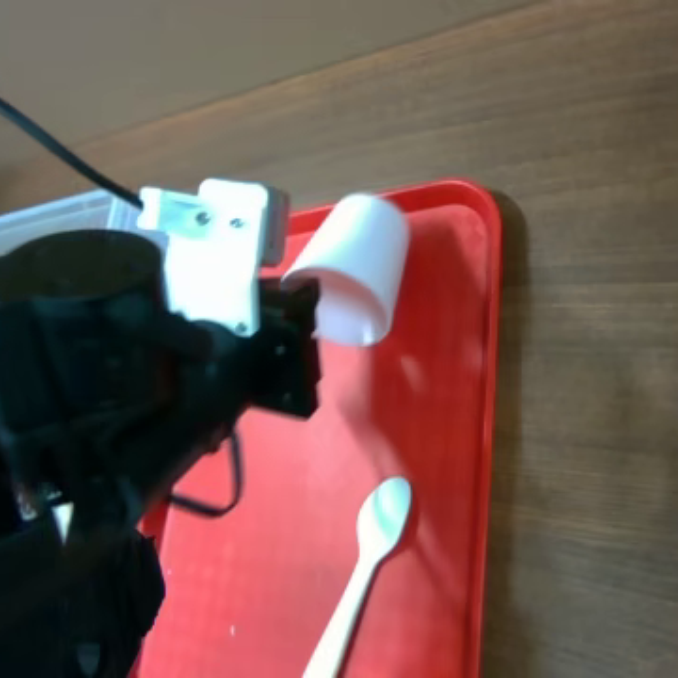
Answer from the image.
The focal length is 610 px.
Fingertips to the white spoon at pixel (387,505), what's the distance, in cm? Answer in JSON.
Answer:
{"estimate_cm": 30.2}
